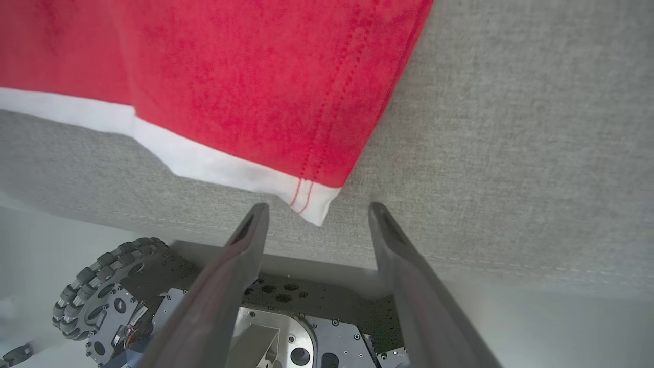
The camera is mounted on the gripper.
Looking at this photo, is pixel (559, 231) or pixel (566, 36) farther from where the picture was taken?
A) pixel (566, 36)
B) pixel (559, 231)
B
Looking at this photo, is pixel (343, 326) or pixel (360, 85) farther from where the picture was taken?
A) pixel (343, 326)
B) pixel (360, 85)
A
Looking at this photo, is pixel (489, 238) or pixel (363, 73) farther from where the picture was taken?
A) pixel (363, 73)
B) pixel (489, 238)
B
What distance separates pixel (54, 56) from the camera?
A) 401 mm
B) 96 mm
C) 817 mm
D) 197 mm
B
